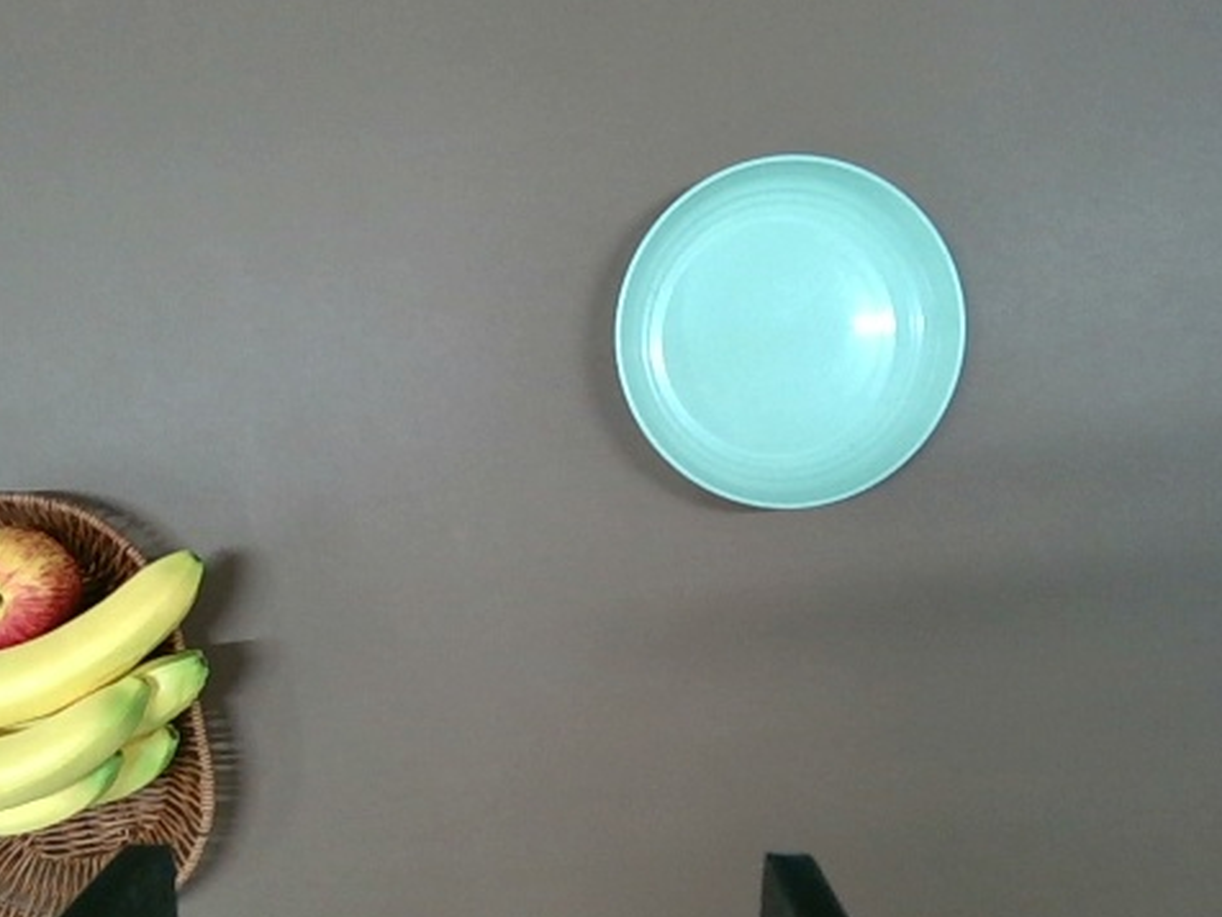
**Question:** Locate the wicker basket and estimate the distance from the camera (centimeters). It may not be in the frame, in which case answer none.
**Answer:** (39, 872), 63 centimeters

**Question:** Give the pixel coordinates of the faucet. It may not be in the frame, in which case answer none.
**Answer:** none

